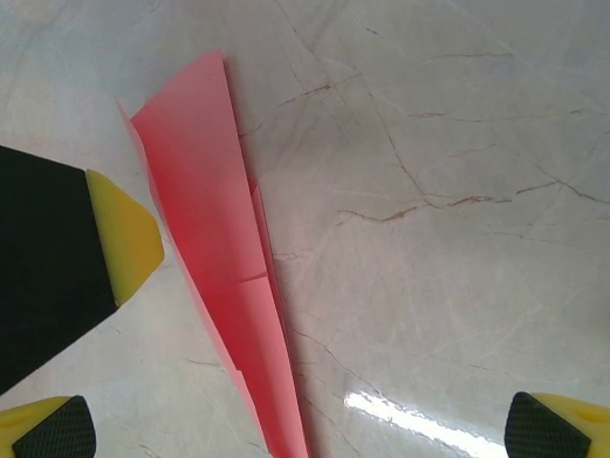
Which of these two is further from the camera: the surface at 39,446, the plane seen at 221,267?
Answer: the plane seen at 221,267
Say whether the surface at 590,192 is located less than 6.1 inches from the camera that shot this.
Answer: yes
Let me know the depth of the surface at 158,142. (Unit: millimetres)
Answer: 234 millimetres
